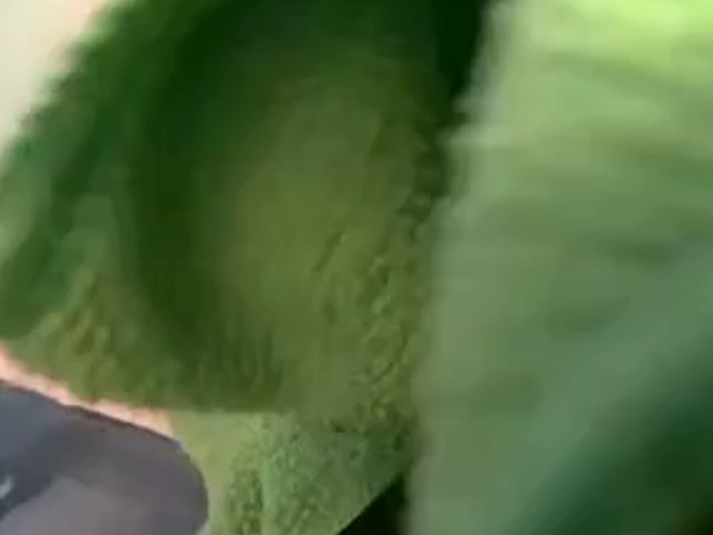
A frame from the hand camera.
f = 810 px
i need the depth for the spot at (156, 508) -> approximately 9.5 in
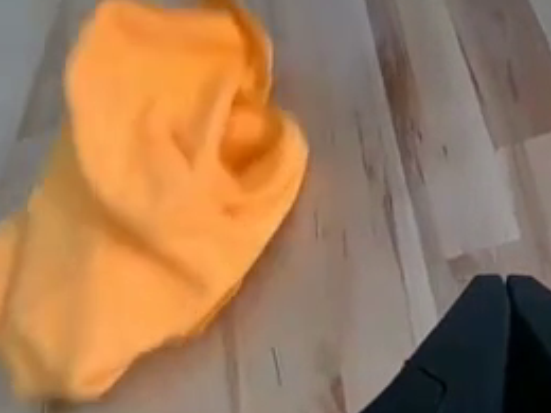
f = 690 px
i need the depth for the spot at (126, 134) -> approximately 12.5 in
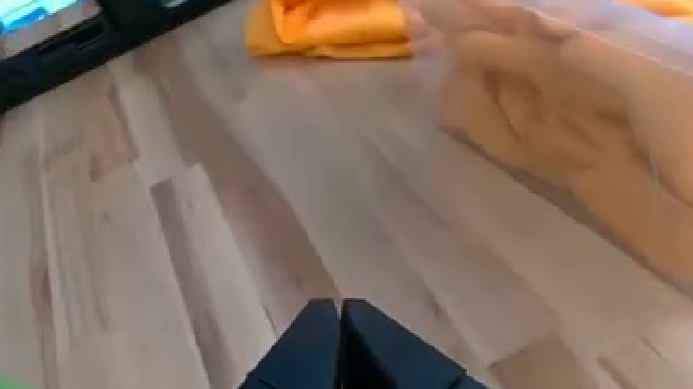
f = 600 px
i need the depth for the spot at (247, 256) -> approximately 14.9 in
